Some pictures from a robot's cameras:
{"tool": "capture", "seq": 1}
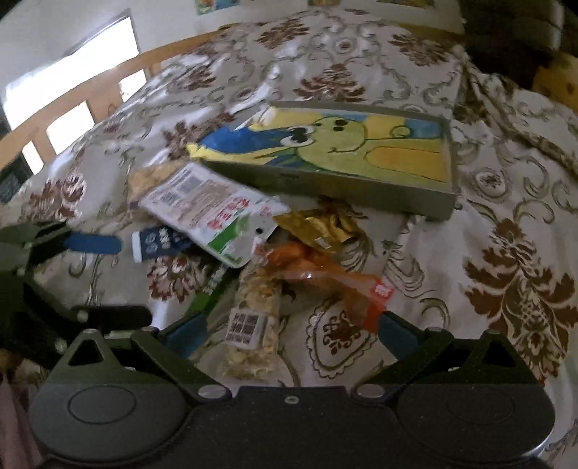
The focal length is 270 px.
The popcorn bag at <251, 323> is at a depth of 18.9 cm.
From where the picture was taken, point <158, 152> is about 39.3 cm away.
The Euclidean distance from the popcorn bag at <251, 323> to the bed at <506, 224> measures 29.8 cm.
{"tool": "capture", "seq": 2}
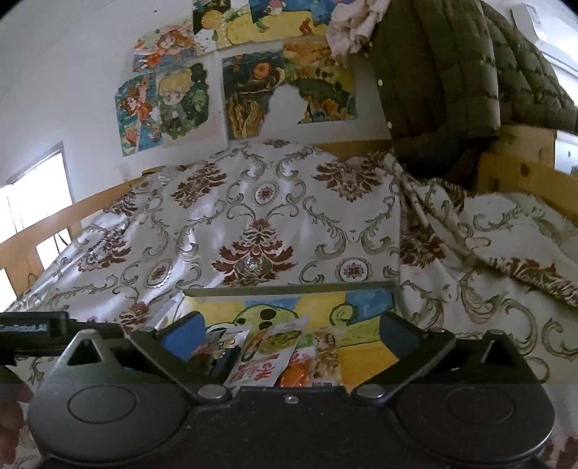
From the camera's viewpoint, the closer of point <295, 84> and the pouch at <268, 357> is the pouch at <268, 357>.
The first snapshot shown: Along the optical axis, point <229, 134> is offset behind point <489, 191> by 14.1 cm.
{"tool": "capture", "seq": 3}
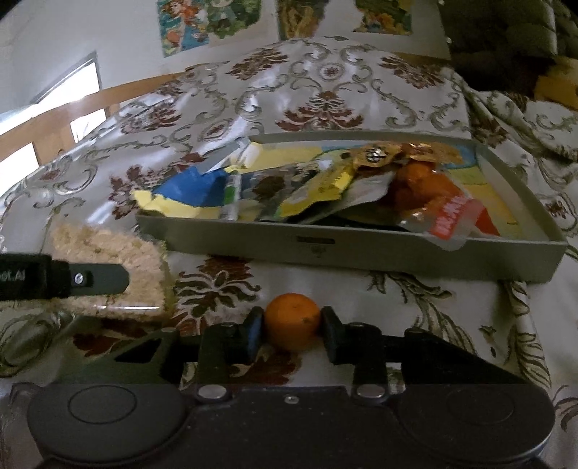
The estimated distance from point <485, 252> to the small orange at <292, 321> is 12.4 cm.
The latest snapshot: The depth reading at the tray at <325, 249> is 17.3 cm.
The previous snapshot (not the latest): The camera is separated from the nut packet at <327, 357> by 25.1 cm.
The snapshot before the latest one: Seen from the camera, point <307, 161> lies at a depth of 69.0 cm.
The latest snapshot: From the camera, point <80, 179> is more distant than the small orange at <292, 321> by 15.9 cm.
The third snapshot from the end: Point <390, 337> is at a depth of 10.9 cm.
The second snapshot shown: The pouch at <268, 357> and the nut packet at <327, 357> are 6.2 cm apart.
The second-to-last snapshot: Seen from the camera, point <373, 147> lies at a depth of 94.2 cm.
